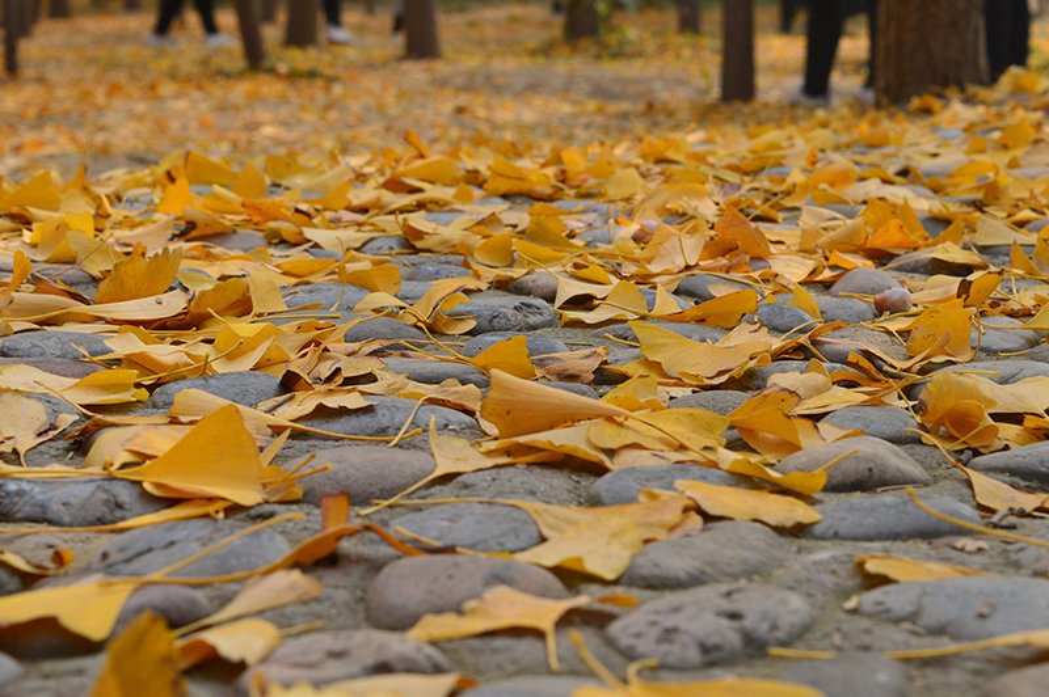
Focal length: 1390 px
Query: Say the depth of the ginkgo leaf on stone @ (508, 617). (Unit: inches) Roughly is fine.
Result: Close to 17 inches.
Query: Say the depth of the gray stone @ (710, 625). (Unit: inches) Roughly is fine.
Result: Close to 17 inches.
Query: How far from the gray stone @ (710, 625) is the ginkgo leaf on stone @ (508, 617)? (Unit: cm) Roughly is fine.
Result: Roughly 6 centimeters in a straight line.
